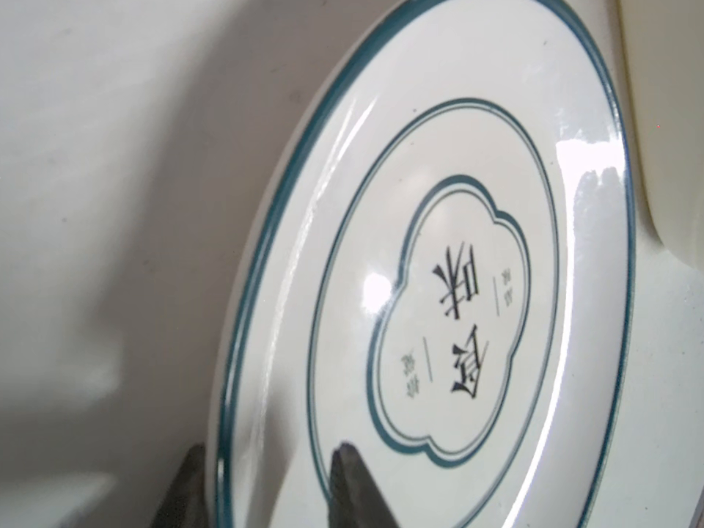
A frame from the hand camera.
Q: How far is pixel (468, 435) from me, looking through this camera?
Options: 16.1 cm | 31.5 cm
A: 16.1 cm
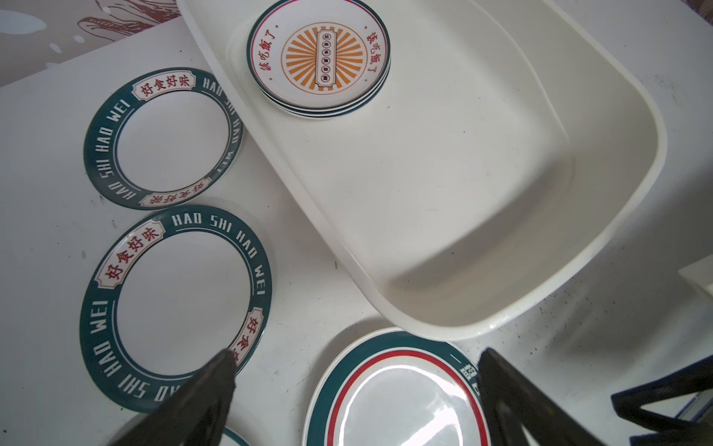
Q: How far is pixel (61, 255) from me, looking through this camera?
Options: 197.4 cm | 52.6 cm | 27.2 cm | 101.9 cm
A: 27.2 cm
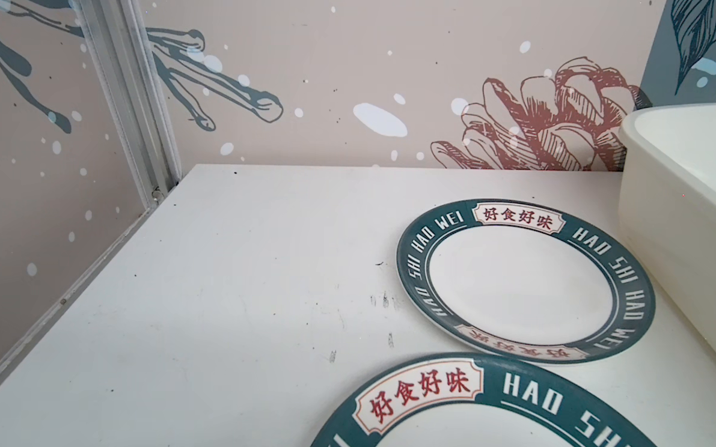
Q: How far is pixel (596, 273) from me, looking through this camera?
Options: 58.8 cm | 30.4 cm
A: 30.4 cm
